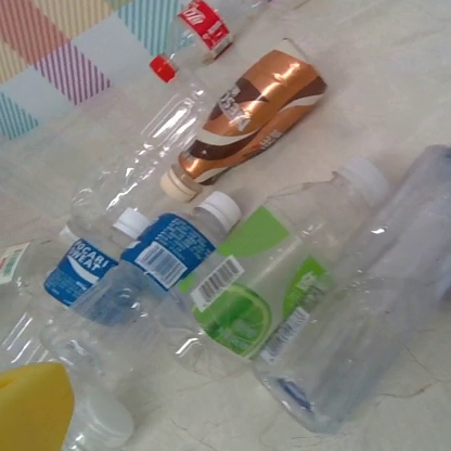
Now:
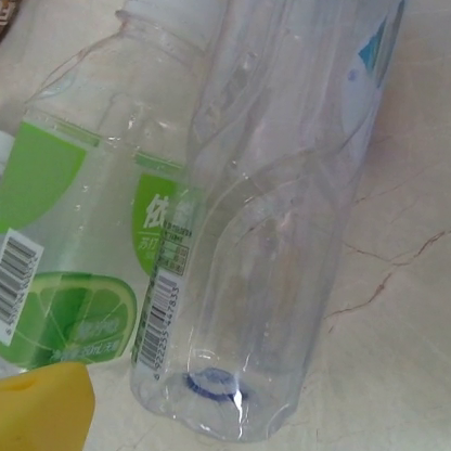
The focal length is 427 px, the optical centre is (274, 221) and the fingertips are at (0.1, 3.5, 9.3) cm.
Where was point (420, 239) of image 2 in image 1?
out of view
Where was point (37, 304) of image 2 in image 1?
[226, 297]
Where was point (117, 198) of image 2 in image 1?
[291, 263]
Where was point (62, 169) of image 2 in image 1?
[272, 236]
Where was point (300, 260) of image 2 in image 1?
[375, 341]
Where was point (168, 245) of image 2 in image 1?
[309, 296]
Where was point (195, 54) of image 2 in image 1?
[365, 207]
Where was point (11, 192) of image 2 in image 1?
[240, 237]
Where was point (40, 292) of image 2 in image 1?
[231, 292]
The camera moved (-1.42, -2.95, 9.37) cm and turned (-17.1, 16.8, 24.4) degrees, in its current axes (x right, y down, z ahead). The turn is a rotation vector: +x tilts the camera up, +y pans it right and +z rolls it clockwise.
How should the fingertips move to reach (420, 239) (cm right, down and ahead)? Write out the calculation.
In image 1: out of view, so can't triangulate
Depth by eye ≈ 14.6 cm
Right of the camera = (x − centre x) × depth / focal length = (420 − 274) × 14.6 / 427 = 5.0 cm
Down from the camera = (y − centre y) × depth / focal length = (239 − 221) × 14.6 / 427 = 0.6 cm
From the fingertips = (right, down, depth) − fingertips = (5.0, 0.6, 14.6) − (0.1, 3.5, 9.3) = (4.9, -2.9, 5.3) cm
Between the fingers? no
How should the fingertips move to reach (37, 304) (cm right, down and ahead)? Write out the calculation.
In image 1: (226, 297)
Lens distortion: small
Without the rotation = (226, 297) rotated by (17.1, -16.8, -24.4) degrees = (107, 214)
Disparity in y = 214 − 304 = -90 px
Pixels from centre = 214 − 221 = -7 px
Depth = (focal length × move down − pixels from centre × move ahead) / disparity = (427 × (-2.95) − (-7) × 9.37) / (-90) = (-1259.65 − (-65.59)) / (-90) = -1194.06 / (-90) = 13.3 cm
Right of the camera = (x − centre x) × depth / focal length = (37 − 274) × 13.3 / 427 = -7.4 cm
Down from the camera = (y − centre y) × depth / focal length = (304 − 221) × 13.3 / 427 = 2.6 cm
From the fingertips = (right, down, depth) − fingertips = (-7.4, 2.6, 13.3) − (0.1, 3.5, 9.3) = (-7.5, -0.9, 4.0) cm
Between the fingers? no
